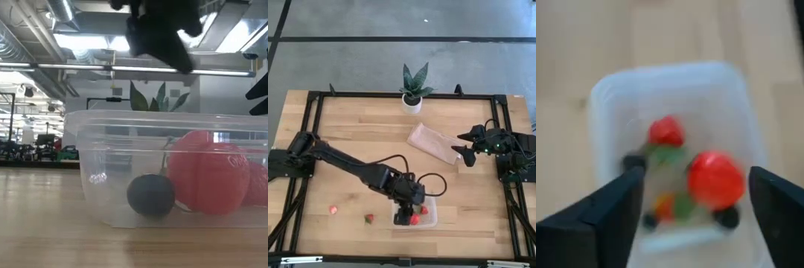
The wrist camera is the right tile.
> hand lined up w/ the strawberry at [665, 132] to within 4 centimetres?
yes
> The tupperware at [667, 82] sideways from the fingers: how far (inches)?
0.8 inches left
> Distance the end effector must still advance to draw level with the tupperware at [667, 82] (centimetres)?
roughly 14.6 centimetres
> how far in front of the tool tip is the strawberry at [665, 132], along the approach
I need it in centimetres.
roughly 8.4 centimetres
